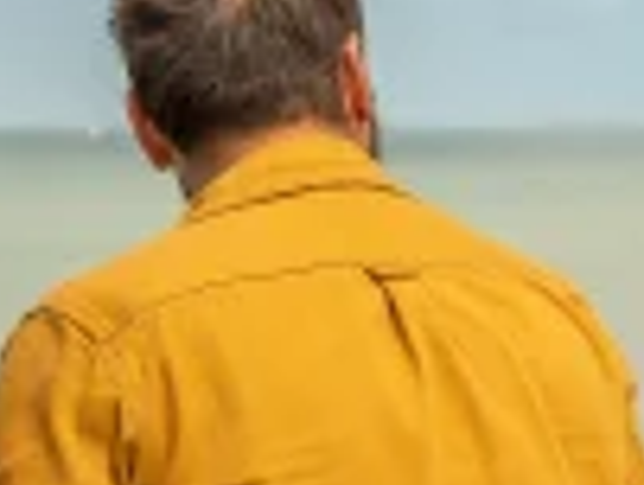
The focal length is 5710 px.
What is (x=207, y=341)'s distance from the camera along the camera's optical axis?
3724 mm

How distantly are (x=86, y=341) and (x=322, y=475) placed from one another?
18 cm

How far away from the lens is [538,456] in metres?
3.77

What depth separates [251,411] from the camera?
371 centimetres

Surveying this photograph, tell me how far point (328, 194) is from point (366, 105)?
10 centimetres

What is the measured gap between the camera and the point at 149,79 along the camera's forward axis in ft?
12.7

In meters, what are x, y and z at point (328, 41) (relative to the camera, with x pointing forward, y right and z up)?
(3.84, 0.00, 0.13)

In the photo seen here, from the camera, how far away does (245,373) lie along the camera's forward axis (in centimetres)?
372

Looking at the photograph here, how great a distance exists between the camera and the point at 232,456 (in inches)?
146

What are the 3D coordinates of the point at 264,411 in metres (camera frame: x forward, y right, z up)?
(3.71, -0.04, -0.11)

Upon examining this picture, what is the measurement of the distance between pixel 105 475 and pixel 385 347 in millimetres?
206

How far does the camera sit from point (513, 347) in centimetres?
379

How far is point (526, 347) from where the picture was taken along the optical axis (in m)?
3.79

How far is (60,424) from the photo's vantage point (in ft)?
12.2

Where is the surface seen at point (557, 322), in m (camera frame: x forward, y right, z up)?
(3.82, 0.16, -0.05)
